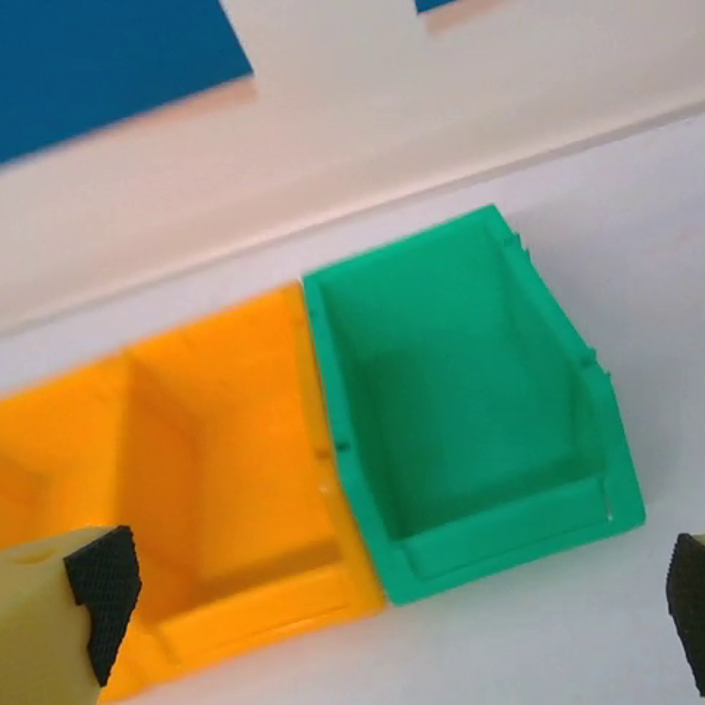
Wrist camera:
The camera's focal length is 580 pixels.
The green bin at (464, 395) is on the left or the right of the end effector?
right
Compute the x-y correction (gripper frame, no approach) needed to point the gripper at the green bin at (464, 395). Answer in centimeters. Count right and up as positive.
[3.9, -10.9]
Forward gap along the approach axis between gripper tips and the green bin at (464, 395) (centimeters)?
23.3
